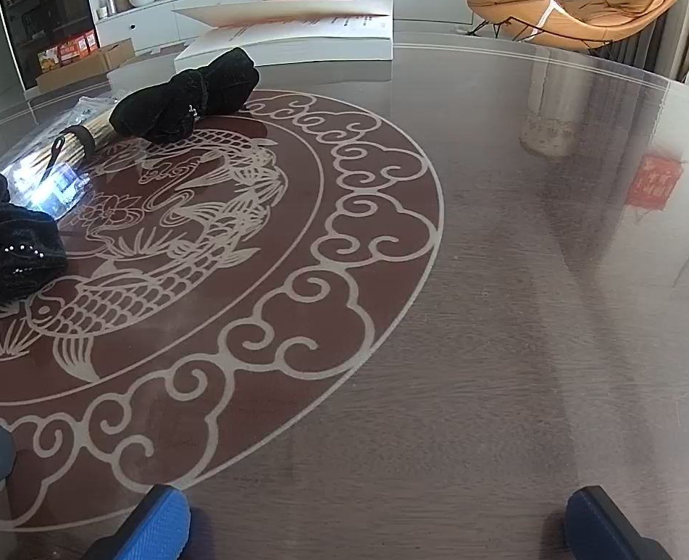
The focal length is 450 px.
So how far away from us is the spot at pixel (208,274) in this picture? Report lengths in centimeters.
17.5 centimeters

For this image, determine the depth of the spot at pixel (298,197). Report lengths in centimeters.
21.0 centimeters

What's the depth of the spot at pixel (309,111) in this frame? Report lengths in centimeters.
28.6 centimeters

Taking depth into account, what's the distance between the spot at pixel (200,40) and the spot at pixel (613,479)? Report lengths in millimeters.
498 millimeters

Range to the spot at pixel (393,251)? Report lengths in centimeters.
17.8 centimeters

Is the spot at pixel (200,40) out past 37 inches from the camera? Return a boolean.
false

